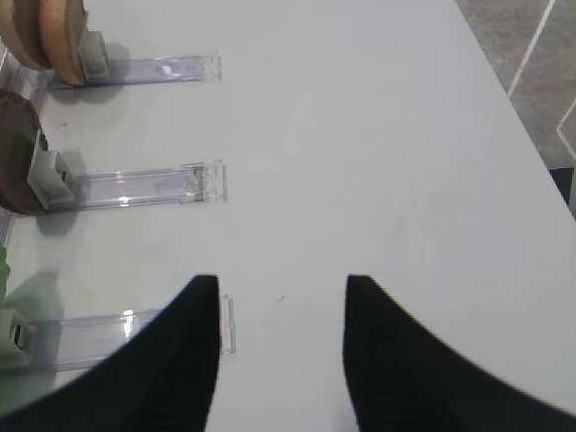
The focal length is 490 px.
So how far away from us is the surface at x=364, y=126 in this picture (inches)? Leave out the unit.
17.0
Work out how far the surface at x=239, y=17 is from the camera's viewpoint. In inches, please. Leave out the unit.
20.4
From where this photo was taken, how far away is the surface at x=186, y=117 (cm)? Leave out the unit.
42.7
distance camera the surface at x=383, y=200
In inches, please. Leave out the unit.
15.0
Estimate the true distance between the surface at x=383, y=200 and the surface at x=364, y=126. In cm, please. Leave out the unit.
8.4
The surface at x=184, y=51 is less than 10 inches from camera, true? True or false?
false
